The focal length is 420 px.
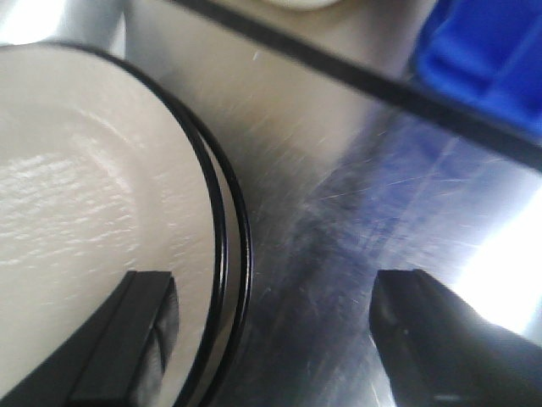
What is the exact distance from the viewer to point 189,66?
0.296 m

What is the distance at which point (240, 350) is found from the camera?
0.234m

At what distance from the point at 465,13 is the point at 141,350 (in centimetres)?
22.6

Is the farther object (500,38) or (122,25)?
(122,25)

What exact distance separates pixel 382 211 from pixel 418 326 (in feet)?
0.564

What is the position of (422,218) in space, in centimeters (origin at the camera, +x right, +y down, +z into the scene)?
(9.0, 1.5, 24.9)

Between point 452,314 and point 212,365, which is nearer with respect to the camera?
point 452,314

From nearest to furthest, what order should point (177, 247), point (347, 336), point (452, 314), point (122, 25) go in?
point (452, 314) → point (177, 247) → point (347, 336) → point (122, 25)

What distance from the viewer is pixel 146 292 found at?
94mm

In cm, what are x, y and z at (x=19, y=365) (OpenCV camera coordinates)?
(-12.6, 8.7, 21.3)

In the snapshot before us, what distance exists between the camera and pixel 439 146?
26.1 centimetres

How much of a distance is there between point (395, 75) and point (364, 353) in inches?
6.83

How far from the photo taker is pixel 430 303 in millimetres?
90

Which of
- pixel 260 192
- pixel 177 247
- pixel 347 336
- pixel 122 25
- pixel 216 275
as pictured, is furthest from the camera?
pixel 122 25

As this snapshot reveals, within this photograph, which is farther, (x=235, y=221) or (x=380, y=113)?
(x=380, y=113)

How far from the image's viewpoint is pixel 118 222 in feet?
0.741

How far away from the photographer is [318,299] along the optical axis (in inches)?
9.44

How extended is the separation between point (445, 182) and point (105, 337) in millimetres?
224

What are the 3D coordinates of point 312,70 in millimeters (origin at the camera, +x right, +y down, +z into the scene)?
(28, -83, 285)

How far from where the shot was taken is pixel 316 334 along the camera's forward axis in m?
0.235

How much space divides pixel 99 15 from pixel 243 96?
0.121 metres

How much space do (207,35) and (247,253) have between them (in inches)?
6.91

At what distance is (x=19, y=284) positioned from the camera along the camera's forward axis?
22.8 cm
